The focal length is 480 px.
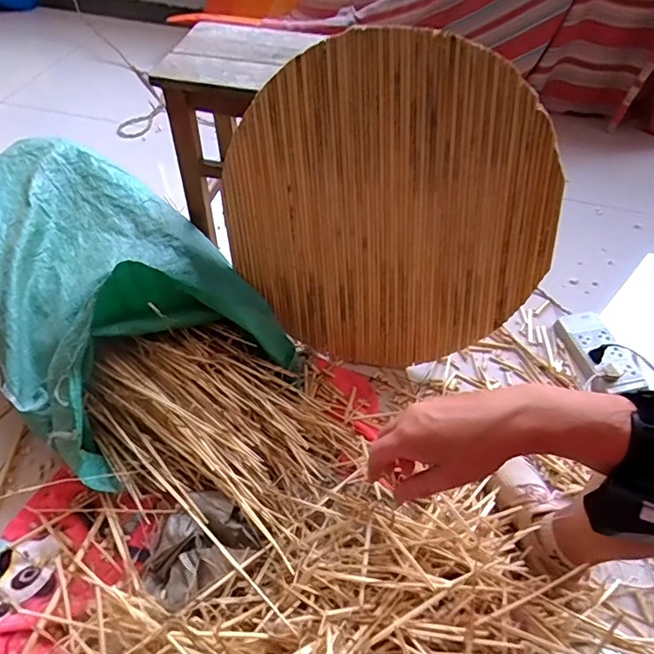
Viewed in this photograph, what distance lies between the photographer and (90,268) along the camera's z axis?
2.905 feet

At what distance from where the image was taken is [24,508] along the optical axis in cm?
76.2

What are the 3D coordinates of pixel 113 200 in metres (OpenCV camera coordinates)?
(-0.443, -0.263, 0.990)

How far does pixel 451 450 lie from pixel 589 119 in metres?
1.870

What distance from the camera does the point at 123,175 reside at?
3.372ft

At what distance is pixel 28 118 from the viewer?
65.57 inches

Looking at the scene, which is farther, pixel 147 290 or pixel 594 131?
pixel 594 131

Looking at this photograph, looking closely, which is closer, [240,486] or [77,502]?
[240,486]

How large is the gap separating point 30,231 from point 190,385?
0.458m

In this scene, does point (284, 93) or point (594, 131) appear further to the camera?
point (594, 131)

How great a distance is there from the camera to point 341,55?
703 millimetres

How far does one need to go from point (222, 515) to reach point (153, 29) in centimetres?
182.1

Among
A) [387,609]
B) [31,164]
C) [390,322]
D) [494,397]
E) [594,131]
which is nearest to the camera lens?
[494,397]

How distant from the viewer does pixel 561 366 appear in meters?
1.007

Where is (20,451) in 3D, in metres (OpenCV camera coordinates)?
(-0.541, 0.219, 0.840)

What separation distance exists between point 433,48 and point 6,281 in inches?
31.84

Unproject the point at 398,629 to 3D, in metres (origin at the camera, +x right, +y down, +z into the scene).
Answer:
(0.085, 0.359, 0.564)

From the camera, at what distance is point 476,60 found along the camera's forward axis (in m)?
0.669

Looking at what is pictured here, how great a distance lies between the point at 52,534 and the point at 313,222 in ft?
2.140

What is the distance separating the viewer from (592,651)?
609 mm

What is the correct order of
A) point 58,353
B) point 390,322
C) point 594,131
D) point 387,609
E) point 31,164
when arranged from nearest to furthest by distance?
point 387,609
point 58,353
point 390,322
point 31,164
point 594,131

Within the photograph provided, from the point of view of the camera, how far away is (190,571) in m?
0.642

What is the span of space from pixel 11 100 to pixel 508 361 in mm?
1930
